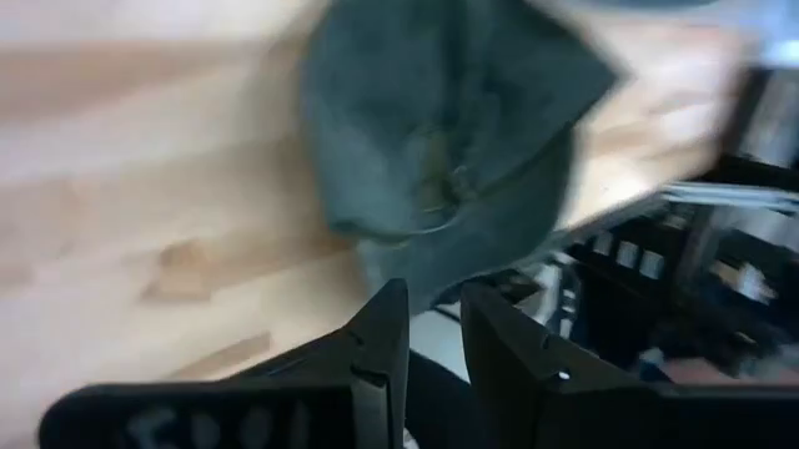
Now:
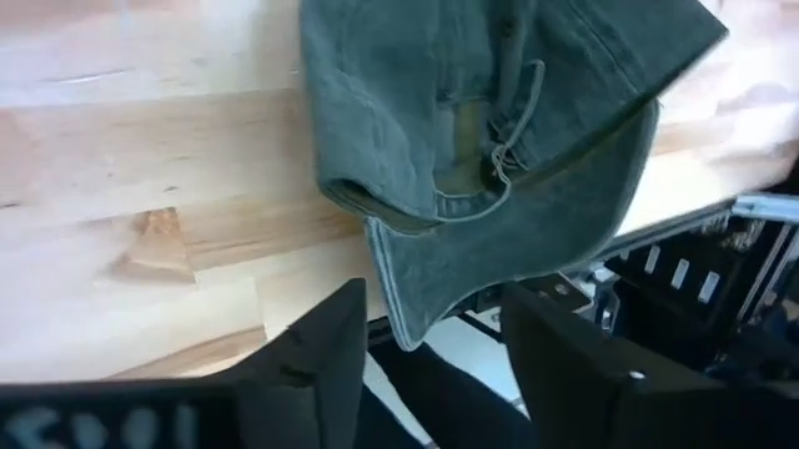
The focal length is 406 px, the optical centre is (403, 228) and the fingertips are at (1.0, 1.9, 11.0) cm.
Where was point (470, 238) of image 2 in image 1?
[441, 243]
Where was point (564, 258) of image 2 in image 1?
[518, 254]
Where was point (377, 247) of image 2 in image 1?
[368, 262]
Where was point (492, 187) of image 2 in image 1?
[455, 201]
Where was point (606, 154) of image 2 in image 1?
[542, 170]
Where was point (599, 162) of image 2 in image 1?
[542, 176]
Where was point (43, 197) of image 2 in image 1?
[89, 243]
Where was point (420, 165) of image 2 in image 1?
[397, 191]
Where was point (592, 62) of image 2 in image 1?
[523, 104]
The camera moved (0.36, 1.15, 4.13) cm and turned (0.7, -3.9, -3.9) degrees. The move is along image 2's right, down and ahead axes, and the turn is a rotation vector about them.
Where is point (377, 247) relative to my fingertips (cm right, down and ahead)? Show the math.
In image 1: (368, 262)
Lens distortion: small
Without the rotation = (368, 262) rotated by (-0.7, 3.9, 3.9) degrees = (393, 265)
Disparity in y = 265 − 247 = 18 px
Pixels from centre = 265 − 228 = 37 px
Depth = (focal length × move down − pixels from centre × move ahead) ÷ disparity = (406 × 1.15 − 37 × 4.13) ÷ 18 = (466.9 − 152.81) ÷ 18 = 314.09 ÷ 18 = 17.4 cm
Right of the camera = (x − centre x) × depth ÷ focal length = (377 − 403) × 17.4 ÷ 406 = -1.1 cm
Down from the camera = (y − centre y) × depth ÷ focal length = (247 − 228) × 17.4 ÷ 406 = 0.8 cm
From the fingertips = (right, down, depth) − fingertips = (-1.1, 0.8, 17.4) − (1.0, 1.9, 11.0) = (-2.1, -1.1, 6.4) cm
Between the fingers? no
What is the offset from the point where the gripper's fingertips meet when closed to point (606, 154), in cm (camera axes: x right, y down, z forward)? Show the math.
In image 1: (542, 170)
Lens distortion: small, but the point shifts too little to triangulate reliably
Depth by eye ≈ 21.7 cm
Right of the camera = (x − centre x) × depth ÷ focal length = (606 − 403) × 21.7 ÷ 406 = 10.8 cm
Down from the camera = (y − centre y) × depth ÷ focal length = (154 − 228) × 21.7 ÷ 406 = -4.0 cm
From the fingertips = (right, down, depth) − fingertips = (10.8, -4.0, 21.7) − (1.0, 1.9, 11.0) = (9.8, -5.9, 10.7) cm
Between the fingers? no
